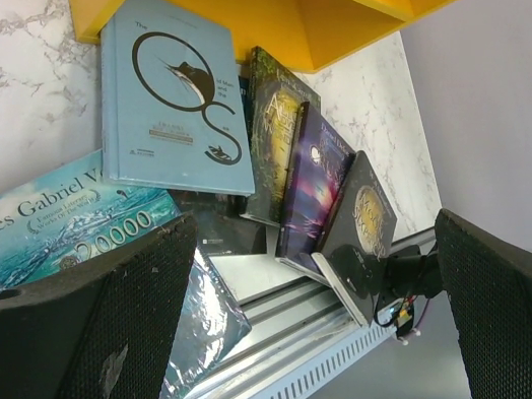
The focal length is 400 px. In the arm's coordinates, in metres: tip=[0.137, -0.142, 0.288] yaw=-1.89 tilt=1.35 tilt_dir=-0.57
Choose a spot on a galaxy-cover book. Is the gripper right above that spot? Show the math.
Galaxy-cover book: pixel (320, 158)
Going straight down, the gripper lands at: (70, 275)
Error right in the picture: about 0.259 m
Error up in the picture: about 0.169 m
Picture right, in the arm's axes = (cos(yaw), sin(yaw)) = (cos(-1.89), sin(-1.89)) = (-0.314, -0.949)
Picture up, in the arm's axes = (-sin(yaw), cos(yaw)) = (0.949, -0.314)
Move = error right * picture right + error up * picture up = 0.259 * (-0.314, -0.949) + 0.169 * (0.949, -0.314) = (0.079, -0.299) m
Goal = tip + move = (0.137, -0.142) + (0.079, -0.299) = (0.216, -0.441) m
Distance to move = sqrt(0.079^2 + (-0.299)^2) = 0.309 m
Lined up (within 0.02 m)? 0.309 >= 0.02, so no
